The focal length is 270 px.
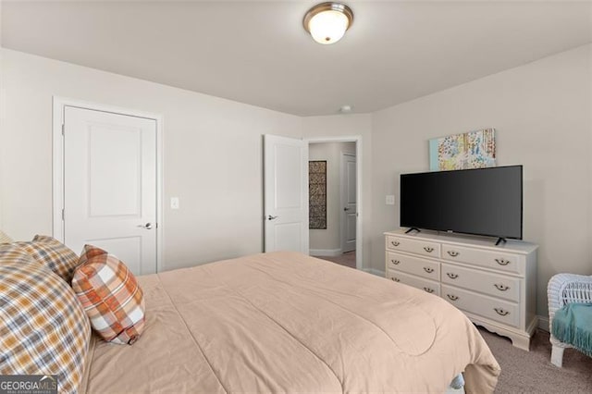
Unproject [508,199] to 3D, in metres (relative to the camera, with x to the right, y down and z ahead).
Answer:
(1.85, 0.02, 2.36)

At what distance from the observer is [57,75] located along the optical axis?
2.35 meters

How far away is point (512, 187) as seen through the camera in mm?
2330

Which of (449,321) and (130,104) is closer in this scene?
(449,321)

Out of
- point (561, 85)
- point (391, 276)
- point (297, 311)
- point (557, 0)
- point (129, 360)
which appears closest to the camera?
point (129, 360)

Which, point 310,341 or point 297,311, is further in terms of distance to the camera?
point 297,311

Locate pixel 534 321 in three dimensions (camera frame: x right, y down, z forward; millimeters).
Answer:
(2018, 1054, 2303)

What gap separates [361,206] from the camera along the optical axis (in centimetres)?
392

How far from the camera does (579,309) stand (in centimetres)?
180

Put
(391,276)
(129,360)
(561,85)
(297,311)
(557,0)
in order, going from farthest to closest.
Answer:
(391,276), (561,85), (557,0), (297,311), (129,360)

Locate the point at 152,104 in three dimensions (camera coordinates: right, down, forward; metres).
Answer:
(-1.49, -0.96, 2.82)

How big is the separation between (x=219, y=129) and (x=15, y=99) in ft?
5.68

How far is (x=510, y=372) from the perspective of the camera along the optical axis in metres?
1.86

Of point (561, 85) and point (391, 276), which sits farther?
point (391, 276)

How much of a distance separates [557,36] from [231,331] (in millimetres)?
2973

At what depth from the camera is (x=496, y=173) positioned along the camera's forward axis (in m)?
2.44

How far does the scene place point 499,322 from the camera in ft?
7.43

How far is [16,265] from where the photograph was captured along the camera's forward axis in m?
0.85

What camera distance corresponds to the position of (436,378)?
3.48 ft

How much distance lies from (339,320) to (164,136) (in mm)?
2628

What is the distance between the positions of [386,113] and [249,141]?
6.22 feet

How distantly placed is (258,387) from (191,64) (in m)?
2.52

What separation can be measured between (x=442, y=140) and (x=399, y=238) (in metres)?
1.22
